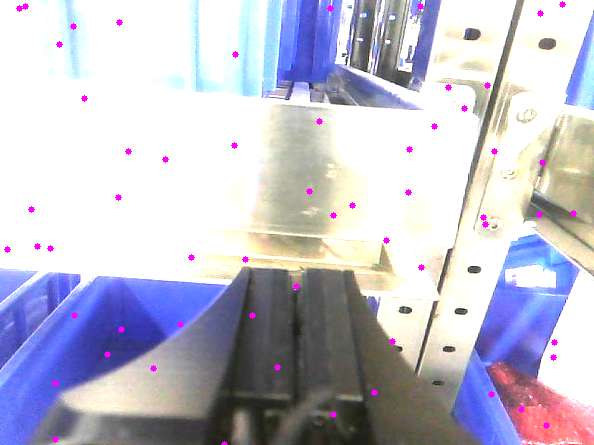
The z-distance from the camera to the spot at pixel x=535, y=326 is 86cm.
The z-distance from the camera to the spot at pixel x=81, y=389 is 7cm.
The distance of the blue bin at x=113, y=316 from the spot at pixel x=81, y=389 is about 89cm.
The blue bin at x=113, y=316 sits 88cm from the camera.
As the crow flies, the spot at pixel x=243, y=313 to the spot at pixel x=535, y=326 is 91cm.
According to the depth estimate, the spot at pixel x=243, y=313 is 10cm from the camera.
